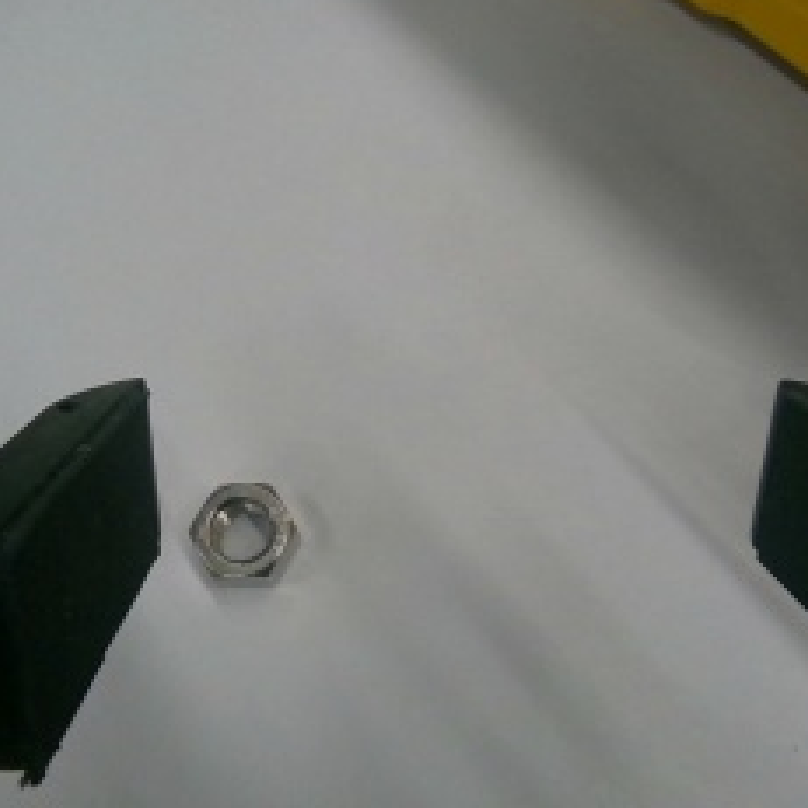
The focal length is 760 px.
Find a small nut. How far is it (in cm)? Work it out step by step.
Pixel: (253, 501)
Opposite edges: (190, 533), (299, 533)
Size in the image = 299 − 190 = 109 px
Real size ≈ 2.3 cm
Depth = focal length × real size ÷ size in the image = 760 × 2.3 ÷ 109 = 16.0 cm
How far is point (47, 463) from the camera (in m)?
0.076
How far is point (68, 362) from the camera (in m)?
0.194
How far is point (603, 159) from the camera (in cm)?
22.0
